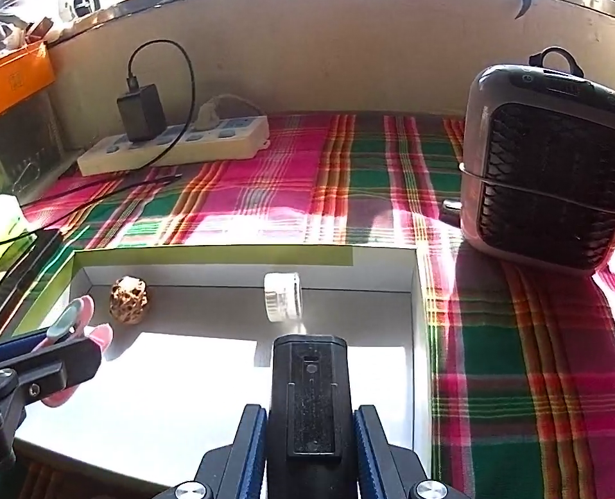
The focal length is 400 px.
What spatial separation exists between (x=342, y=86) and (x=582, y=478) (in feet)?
1.633

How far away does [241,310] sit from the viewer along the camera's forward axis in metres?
0.238

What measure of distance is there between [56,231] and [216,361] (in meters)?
0.249

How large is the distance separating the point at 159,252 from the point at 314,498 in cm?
19.9

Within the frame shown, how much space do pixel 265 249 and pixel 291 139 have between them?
25.8cm

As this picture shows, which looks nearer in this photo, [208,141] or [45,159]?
[208,141]

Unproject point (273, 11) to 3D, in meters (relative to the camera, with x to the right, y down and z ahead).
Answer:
(-0.042, -0.314, 0.447)

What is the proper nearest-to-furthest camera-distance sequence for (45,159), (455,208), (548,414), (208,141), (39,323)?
(548,414) → (39,323) → (455,208) → (208,141) → (45,159)

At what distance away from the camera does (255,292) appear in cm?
24.9

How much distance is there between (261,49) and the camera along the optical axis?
0.481 m

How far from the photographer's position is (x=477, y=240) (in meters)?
0.249

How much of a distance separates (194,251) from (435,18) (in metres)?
0.410

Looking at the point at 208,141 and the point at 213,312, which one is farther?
the point at 208,141

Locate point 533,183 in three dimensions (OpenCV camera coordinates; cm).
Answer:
(13.3, -4.4, 20.7)

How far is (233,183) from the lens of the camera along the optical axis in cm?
37.9

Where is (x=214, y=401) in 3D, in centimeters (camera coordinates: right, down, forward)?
(-4.8, 7.8, 18.9)

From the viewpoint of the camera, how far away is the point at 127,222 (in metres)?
0.349

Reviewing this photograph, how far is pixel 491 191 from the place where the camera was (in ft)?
0.739

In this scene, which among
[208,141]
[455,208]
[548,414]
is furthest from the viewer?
[208,141]

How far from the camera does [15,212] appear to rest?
1.131 ft

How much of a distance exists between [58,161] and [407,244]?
1.878 feet

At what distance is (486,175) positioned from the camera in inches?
8.72

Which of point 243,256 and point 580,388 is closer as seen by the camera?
point 580,388
